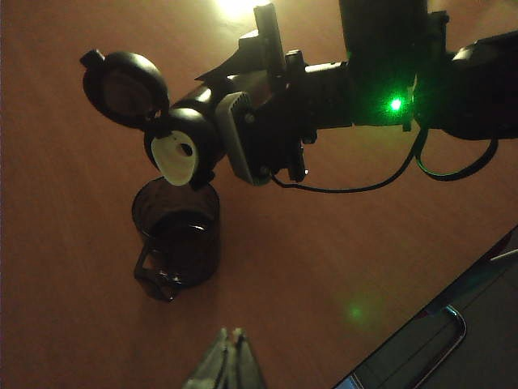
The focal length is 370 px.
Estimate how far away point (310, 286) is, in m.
0.392
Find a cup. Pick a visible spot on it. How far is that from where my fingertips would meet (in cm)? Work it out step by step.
Where the fingertips would meet: at (229, 342), depth ≈ 9.5 cm
Cup: at (175, 218), depth ≈ 39.0 cm
Forward = object depth − fingertip depth = 39.0 − 9.5 = 29.5 cm
Right of the fingertips ≈ -8.7 cm
Down from the fingertips ≈ -1.4 cm
Straight-line distance = √(forward² + right² + down²) = √(29.5² + (-8.7)² + (-1.4)²) = 30.8 cm
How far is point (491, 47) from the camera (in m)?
0.252
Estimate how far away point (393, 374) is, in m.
1.132
